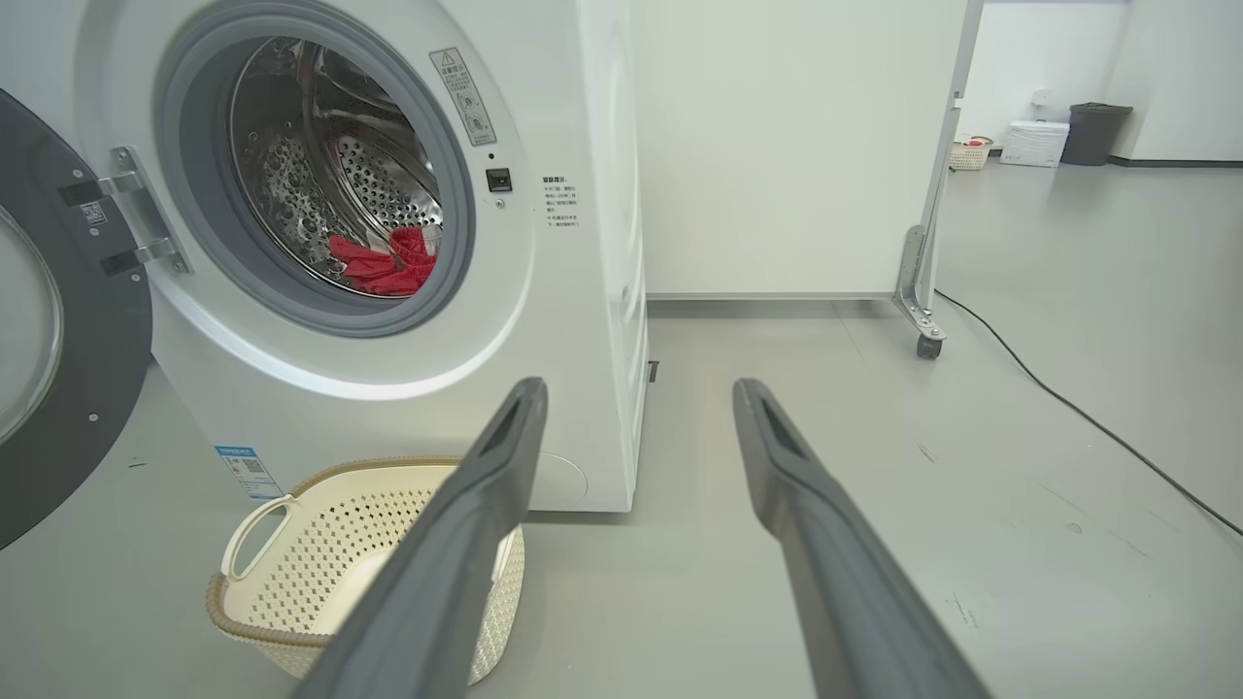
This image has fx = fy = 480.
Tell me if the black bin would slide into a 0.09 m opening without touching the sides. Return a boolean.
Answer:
False
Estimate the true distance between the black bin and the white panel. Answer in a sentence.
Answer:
They're about 2.47 m apart.
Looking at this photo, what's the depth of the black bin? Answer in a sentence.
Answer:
I'd say 2.16 m.
